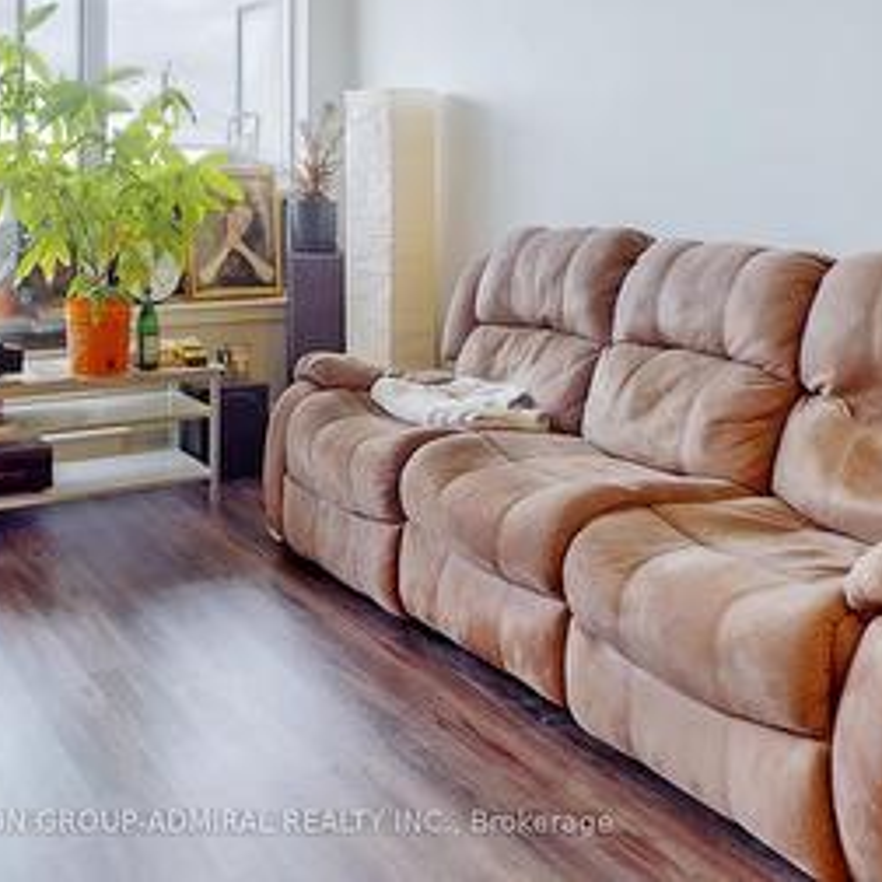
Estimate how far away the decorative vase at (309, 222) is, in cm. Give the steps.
Opposite edges: (312, 192), (312, 253)
True size ≈ 25.1 cm
Apparent size = 253 − 192 = 61 px
Focal length ≈ 1220 px
Distance = focal length × true size / apparent size = 1220 × 25.1 / 61 = 502.0 cm
